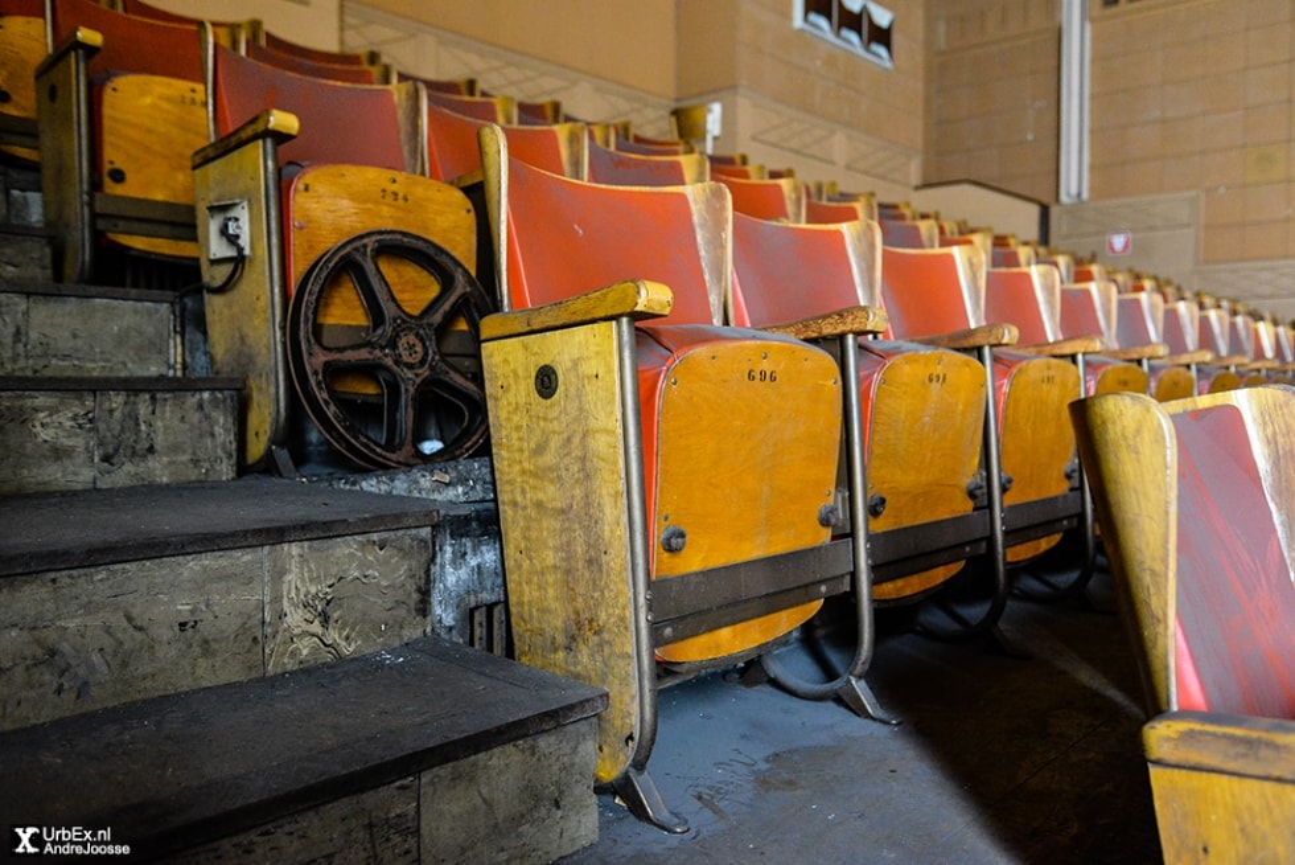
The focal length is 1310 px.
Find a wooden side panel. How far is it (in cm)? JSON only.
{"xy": [570, 517], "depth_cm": 166.3}
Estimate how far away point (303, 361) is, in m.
1.925
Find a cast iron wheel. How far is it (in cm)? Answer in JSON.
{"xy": [390, 352], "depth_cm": 200.2}
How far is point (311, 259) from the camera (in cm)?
201.1
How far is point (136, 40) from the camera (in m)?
2.983
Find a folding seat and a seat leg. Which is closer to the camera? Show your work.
Folding seat: pixel (645, 450), depth ~ 164.1 cm
Seat leg: pixel (860, 568), depth ~ 195.2 cm
Comparison: 164.1 < 195.2
Answer: folding seat
